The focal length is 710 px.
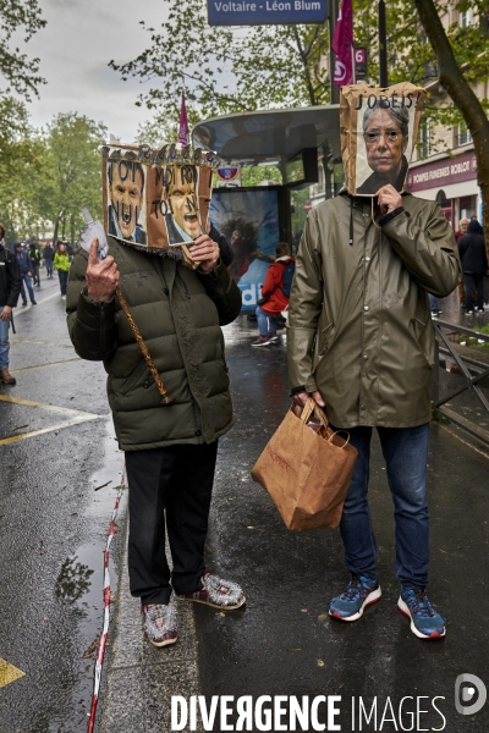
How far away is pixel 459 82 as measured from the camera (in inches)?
381

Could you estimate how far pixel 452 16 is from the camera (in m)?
31.6

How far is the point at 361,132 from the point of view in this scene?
288 cm

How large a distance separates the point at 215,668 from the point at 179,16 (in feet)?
72.5

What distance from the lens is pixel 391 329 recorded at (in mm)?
2939

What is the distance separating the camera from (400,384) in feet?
9.66

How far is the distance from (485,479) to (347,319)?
2.65 metres

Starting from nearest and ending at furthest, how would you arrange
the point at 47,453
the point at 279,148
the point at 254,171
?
the point at 47,453 < the point at 279,148 < the point at 254,171

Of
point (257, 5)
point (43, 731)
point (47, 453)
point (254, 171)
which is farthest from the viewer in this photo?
point (254, 171)

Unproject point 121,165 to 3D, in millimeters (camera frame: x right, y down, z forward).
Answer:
(-471, -771, 2723)

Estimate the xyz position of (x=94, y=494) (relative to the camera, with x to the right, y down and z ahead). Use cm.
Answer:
(-110, 94, 521)

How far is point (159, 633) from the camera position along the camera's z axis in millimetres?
3039

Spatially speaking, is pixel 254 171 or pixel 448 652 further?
pixel 254 171

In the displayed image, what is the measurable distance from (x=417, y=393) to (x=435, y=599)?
3.63ft

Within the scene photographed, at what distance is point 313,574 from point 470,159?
31.1 meters

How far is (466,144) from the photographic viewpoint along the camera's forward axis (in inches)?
1242

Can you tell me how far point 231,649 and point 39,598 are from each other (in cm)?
120

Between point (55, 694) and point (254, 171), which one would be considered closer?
point (55, 694)

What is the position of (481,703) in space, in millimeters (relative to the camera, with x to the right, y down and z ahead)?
(880, 1253, 2641)

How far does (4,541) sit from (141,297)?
7.55 feet

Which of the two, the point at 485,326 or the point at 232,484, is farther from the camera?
the point at 485,326

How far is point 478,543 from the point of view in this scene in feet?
13.1

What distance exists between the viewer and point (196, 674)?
2848 mm
